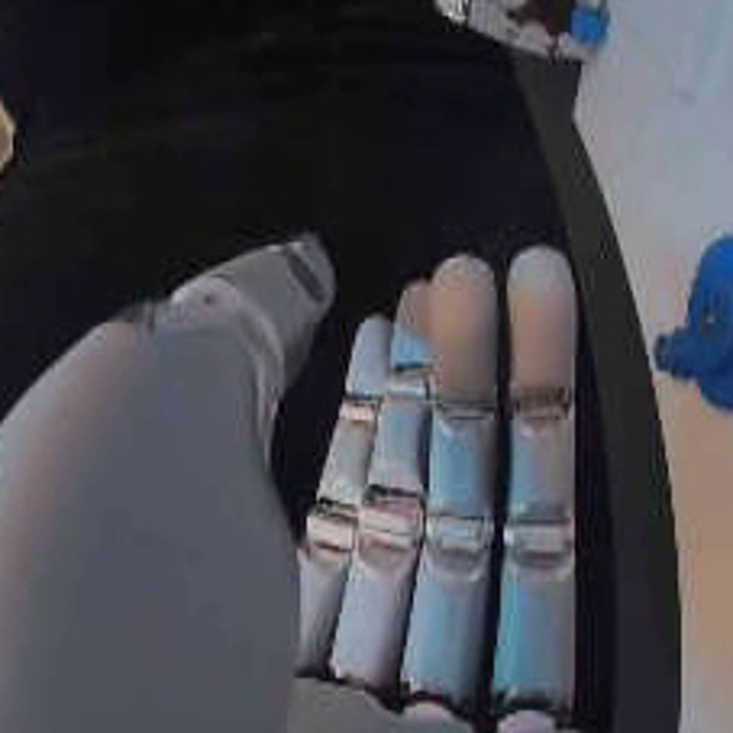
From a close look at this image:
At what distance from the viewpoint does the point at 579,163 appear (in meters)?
0.40

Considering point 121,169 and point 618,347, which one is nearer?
point 618,347

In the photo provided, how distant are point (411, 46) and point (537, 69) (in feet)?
2.54

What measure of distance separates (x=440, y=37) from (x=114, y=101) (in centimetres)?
103.1

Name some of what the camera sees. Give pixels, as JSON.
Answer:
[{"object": "gear", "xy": [728, 321]}]

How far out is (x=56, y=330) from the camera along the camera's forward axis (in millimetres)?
802

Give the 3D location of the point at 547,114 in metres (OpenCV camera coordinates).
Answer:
(0.218, -0.230, 0.480)

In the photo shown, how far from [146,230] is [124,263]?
85 mm

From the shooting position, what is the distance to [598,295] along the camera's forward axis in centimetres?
37.5

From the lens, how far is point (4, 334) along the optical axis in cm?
81.4

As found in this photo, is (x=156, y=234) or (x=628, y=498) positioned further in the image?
(x=156, y=234)

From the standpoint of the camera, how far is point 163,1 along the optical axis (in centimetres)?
112.6

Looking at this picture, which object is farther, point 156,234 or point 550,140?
point 156,234

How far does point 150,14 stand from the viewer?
45.02 inches

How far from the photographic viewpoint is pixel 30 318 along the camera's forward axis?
0.83 metres

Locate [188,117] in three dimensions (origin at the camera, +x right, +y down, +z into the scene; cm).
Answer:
(-46.8, -57.8, 111.1)

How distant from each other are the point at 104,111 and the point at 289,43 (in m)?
0.63

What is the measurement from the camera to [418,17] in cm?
114.1
